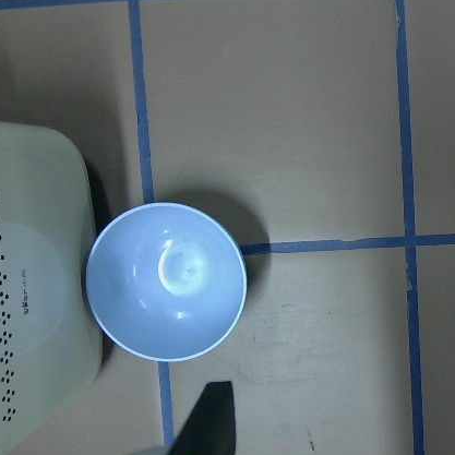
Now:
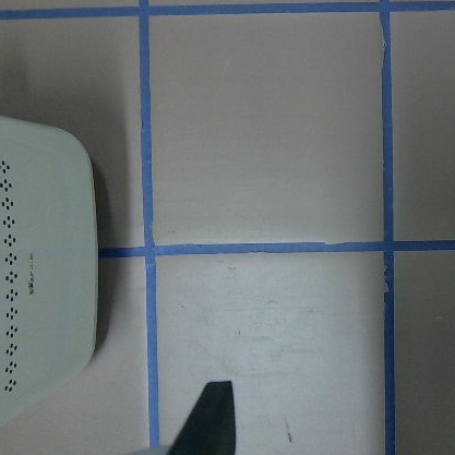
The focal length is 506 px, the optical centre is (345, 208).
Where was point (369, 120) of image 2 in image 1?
[384, 105]
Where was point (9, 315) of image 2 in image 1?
[2, 340]
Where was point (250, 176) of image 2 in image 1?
[257, 171]
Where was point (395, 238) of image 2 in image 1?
[417, 232]
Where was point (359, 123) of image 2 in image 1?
[373, 109]
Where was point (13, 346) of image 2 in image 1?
[9, 372]
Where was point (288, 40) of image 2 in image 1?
[292, 20]
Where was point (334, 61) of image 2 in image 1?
[343, 41]
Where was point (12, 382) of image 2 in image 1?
[11, 411]
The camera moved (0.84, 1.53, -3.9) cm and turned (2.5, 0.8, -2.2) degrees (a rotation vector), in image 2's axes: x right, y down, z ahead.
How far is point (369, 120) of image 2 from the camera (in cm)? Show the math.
Same point in image 1: (384, 105)
Lens distortion: small
Without the rotation = (384, 105) rotated by (-2.5, -0.8, 2.2) degrees = (380, 129)
Parallax in x = 380 − 369 = 11 px
Pixels from centre = 380 − 345 = 35 px
Depth = (focal length × move right − pixels from centre × move ahead) ÷ parallax = (506 × 0.84 − 35 × (-3.9)) ÷ 11 = (425.04 − (-136.5)) ÷ 11 = 561.54 ÷ 11 = 51.0 cm
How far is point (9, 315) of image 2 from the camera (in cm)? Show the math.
Same point in image 1: (2, 340)
Lens distortion: small
Without the rotation = (2, 340) rotated by (-2.5, -0.8, 2.2) degrees = (-18, 352)
Parallax in y = 352 − 315 = 37 px
Pixels from centre = 352 − 208 = 144 px
Depth = (focal length × move down − pixels from centre × move ahead) ÷ parallax = (506 × 1.53 − 144 × (-3.9)) ÷ 37 = (774.18 − (-561.6)) ÷ 37 = 1335.78 ÷ 37 = 36.1 cm
